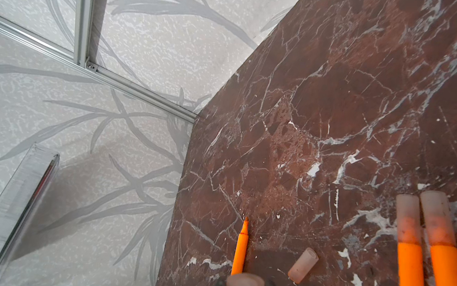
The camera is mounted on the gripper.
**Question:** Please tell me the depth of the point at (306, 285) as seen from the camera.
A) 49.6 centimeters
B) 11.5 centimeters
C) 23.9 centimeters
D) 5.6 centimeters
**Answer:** C

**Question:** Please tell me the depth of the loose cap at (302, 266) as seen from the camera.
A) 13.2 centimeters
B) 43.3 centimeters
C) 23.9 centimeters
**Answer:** C

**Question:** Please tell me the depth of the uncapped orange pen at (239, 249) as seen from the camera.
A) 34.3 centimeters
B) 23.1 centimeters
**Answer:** A

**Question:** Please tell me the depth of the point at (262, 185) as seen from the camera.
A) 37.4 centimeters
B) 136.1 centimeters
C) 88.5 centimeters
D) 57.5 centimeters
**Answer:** A

